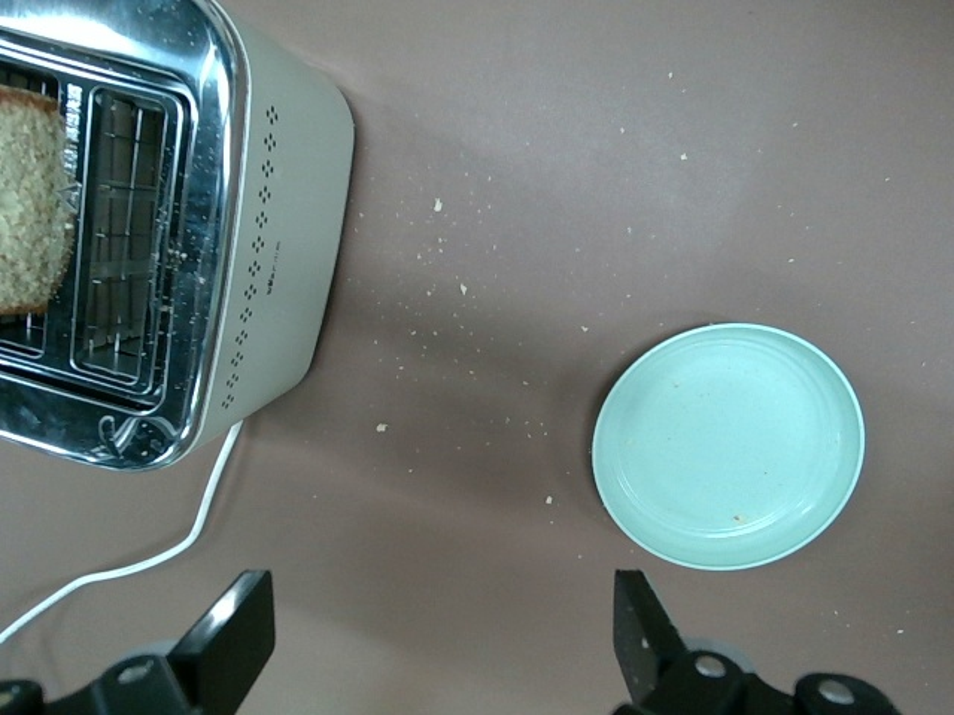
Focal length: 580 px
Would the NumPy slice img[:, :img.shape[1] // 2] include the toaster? yes
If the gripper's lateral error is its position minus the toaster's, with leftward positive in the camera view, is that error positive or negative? negative
